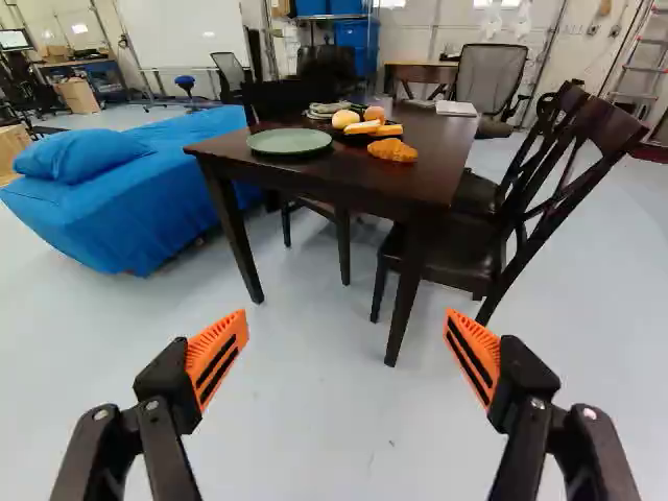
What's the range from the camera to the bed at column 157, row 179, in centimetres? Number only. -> 111.7
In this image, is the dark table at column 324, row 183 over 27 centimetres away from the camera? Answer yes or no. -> Yes.
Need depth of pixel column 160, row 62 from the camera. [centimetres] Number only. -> 404.3
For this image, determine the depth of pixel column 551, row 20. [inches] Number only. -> 119.1
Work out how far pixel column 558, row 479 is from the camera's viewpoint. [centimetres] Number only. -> 69.4
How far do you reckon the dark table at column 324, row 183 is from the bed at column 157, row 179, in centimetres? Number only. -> 98.5
